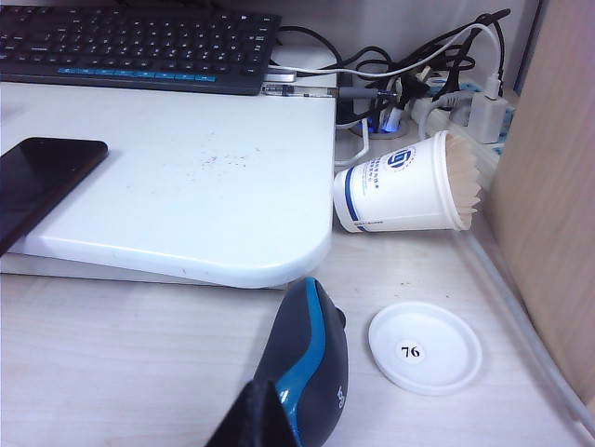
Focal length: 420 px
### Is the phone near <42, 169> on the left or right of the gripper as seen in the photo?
left

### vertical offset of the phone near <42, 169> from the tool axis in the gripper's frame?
down: 5 cm

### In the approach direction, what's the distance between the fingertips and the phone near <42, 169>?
23 cm

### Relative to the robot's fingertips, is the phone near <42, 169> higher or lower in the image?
higher

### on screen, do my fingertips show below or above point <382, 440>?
above

